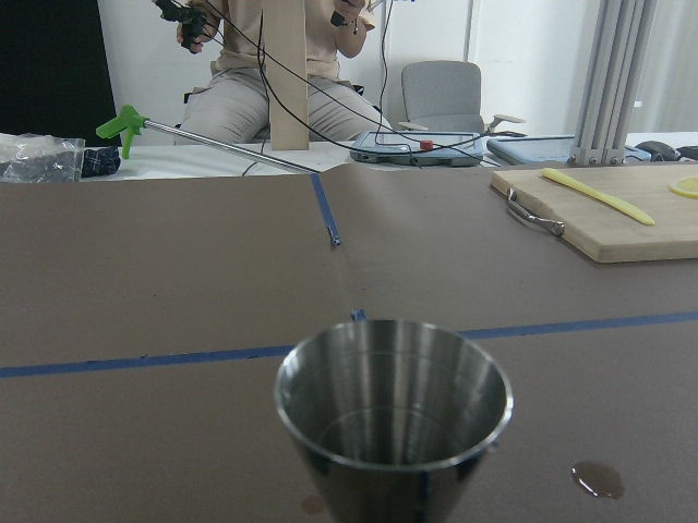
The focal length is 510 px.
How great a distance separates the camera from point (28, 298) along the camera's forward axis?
37.0 cm

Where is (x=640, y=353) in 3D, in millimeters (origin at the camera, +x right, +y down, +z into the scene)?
(178, 55, 310)

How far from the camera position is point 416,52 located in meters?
2.470

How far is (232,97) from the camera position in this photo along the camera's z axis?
1.470 meters

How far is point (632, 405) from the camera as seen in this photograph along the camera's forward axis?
10.53 inches

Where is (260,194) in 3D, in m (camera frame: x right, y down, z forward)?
(-0.104, -0.082, 0.591)

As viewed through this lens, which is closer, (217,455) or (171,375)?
(217,455)

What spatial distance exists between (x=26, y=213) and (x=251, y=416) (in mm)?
421

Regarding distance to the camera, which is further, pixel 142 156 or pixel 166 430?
pixel 142 156

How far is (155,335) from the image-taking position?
327mm

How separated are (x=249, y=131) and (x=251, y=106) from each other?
0.253ft

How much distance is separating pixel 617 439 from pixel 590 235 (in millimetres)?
232

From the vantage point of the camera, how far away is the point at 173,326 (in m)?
0.337

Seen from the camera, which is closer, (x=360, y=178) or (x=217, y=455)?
(x=217, y=455)

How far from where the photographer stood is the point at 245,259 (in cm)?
43.1

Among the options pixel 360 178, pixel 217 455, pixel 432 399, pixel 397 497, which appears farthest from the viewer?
pixel 360 178

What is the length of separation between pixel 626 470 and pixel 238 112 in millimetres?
1408

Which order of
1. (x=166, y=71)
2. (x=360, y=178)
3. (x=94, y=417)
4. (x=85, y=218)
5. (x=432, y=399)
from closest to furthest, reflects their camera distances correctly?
1. (x=432, y=399)
2. (x=94, y=417)
3. (x=85, y=218)
4. (x=360, y=178)
5. (x=166, y=71)

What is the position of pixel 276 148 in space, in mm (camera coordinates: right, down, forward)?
(-179, -284, 1243)

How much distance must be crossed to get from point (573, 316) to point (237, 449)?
0.240m

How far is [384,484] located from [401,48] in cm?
260.5

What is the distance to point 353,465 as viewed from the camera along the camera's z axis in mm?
94

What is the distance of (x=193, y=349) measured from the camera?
314mm
